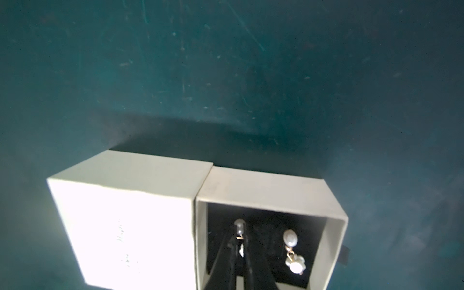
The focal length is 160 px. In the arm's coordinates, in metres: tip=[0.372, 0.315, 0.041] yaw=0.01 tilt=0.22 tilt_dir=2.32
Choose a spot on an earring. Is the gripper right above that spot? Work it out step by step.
Earring: pixel (297, 268)
Going straight down, the gripper lands at: (240, 204)
Gap right in the image ≈ 0.038 m
Gap up in the image ≈ -0.020 m
Image right, in the arm's axes = (cos(yaw), sin(yaw)) = (cos(0.01), sin(0.01)) = (1.000, 0.010)
Image up, in the arm's axes = (-sin(yaw), cos(yaw)) = (-0.010, 1.000)
Move = gap right · image right + gap up · image up = 0.038 · (1.000, 0.010) + (-0.020) · (-0.010, 1.000) = (0.038, -0.020) m
New position = tip + move = (0.372, 0.315) + (0.038, -0.020) = (0.410, 0.295) m
Distance to move = √(0.038² + (-0.020)²) = 0.043 m
Lined up (within 0.02 m)? 0.043 ≥ 0.02, so no
